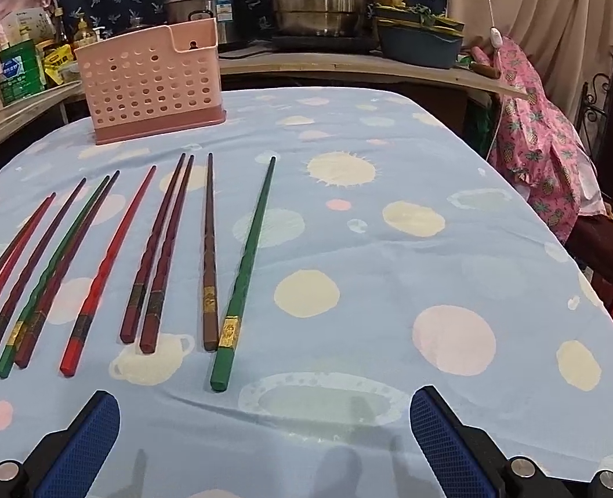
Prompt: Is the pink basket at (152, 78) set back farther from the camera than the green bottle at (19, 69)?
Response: No

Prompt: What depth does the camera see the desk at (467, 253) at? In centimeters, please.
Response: Roughly 23.1cm

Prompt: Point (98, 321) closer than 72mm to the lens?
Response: No

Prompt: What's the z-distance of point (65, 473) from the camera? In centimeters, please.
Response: Roughly 5.9cm

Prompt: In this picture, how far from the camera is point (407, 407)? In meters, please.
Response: Roughly 0.143m

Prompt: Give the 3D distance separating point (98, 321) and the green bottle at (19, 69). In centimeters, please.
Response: Roughly 89.3cm

